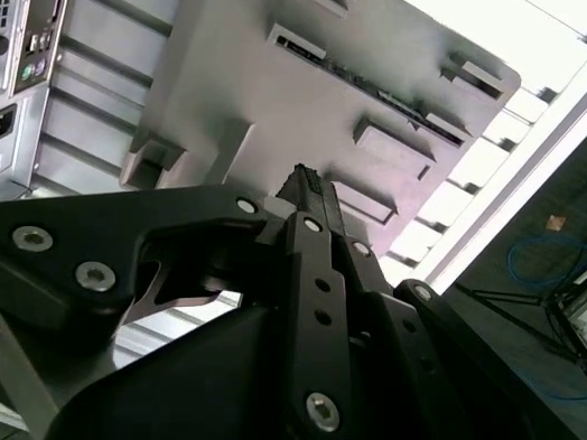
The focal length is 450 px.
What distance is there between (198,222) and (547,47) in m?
0.28

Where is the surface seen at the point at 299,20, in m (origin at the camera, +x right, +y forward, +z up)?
(0.004, 0.280, 0.126)

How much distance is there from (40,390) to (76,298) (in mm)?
15

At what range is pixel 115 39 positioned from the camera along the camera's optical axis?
0.977 feet

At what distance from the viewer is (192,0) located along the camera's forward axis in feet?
0.91

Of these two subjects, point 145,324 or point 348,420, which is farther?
point 145,324

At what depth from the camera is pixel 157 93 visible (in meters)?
0.31

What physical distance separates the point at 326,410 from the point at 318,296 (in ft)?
0.09

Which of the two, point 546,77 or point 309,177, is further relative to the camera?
point 546,77

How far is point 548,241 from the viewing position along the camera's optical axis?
1272 mm

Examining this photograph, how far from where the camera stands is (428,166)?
313 mm

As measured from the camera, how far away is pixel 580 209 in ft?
4.00

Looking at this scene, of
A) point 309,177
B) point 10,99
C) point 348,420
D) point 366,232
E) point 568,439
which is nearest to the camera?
point 348,420

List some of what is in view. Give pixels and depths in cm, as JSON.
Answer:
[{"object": "holder", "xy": [222, 92], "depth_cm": 30.6}]

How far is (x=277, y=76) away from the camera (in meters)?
0.30

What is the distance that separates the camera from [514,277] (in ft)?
4.40

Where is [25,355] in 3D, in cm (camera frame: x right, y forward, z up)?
(-4.3, 6.8, -2.2)

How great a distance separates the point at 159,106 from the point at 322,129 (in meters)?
0.12
